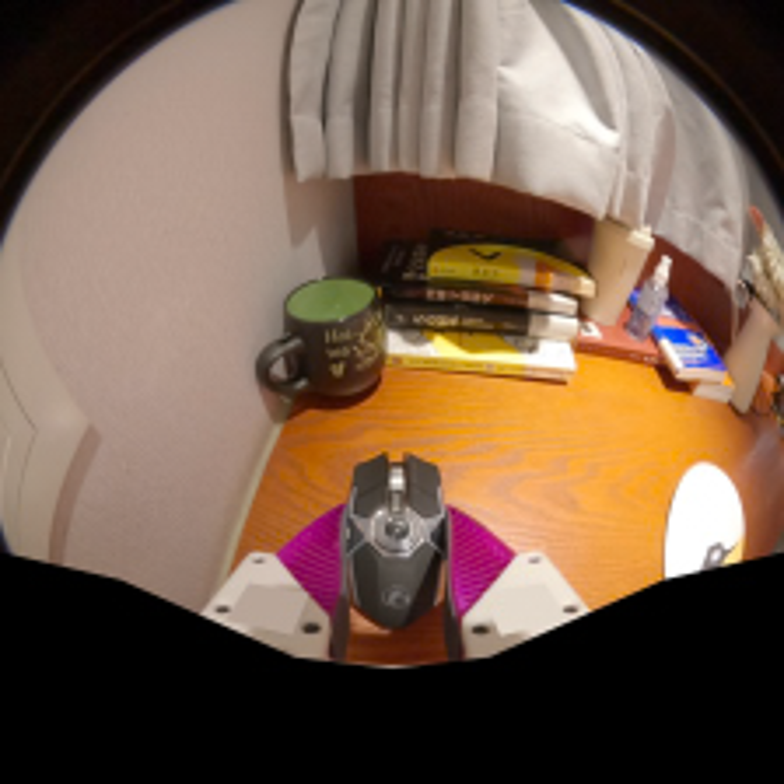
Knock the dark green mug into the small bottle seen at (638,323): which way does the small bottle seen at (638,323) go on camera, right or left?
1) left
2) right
2) right

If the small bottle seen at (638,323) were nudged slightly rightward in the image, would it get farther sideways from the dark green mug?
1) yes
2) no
1) yes

